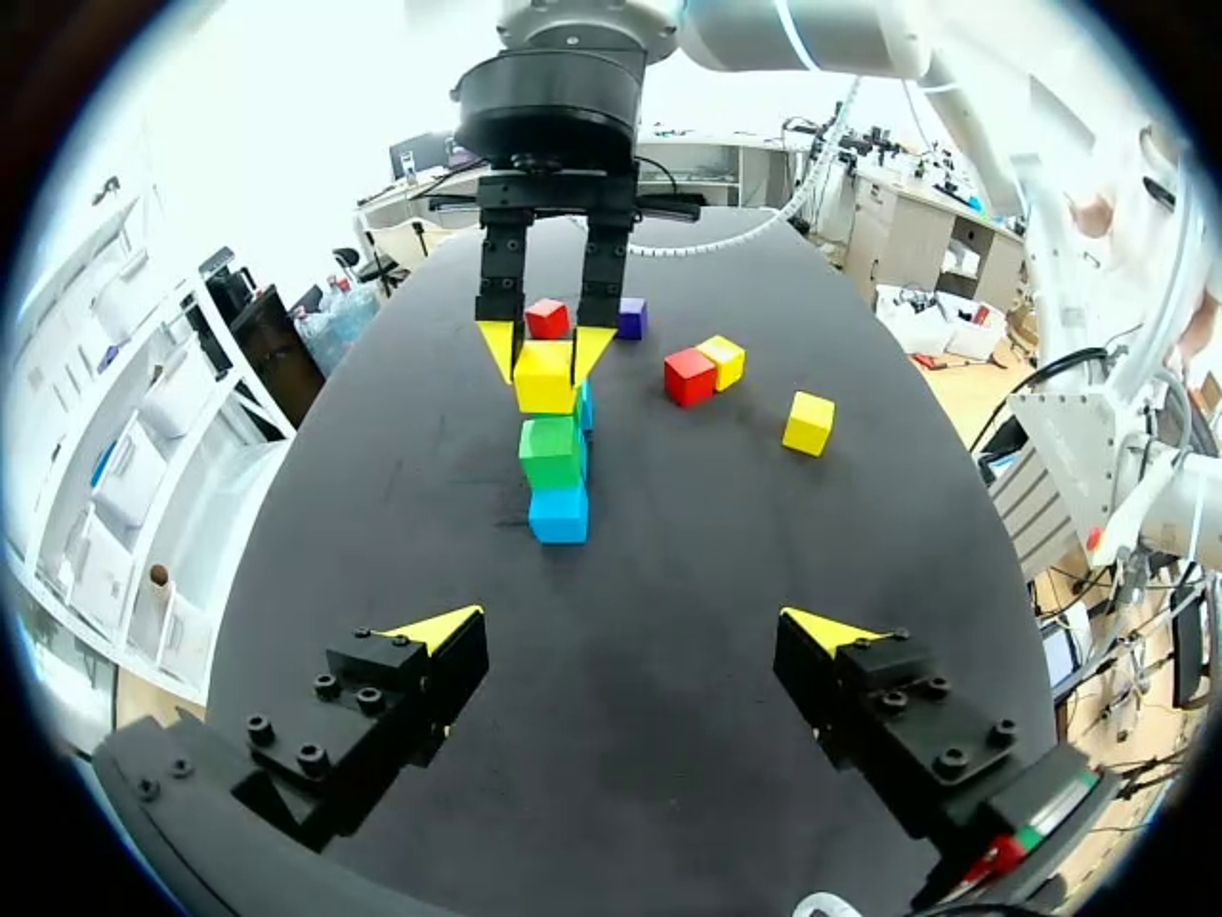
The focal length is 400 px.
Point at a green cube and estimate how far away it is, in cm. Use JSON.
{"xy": [548, 449], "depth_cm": 22.0}
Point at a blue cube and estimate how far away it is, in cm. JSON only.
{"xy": [558, 511], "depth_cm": 22.9}
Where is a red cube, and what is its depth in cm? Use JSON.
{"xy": [690, 377], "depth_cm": 29.6}
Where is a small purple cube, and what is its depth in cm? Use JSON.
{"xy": [634, 316], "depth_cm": 35.7}
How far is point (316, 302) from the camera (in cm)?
156.9
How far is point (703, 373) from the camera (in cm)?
29.9
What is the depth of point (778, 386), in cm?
32.6
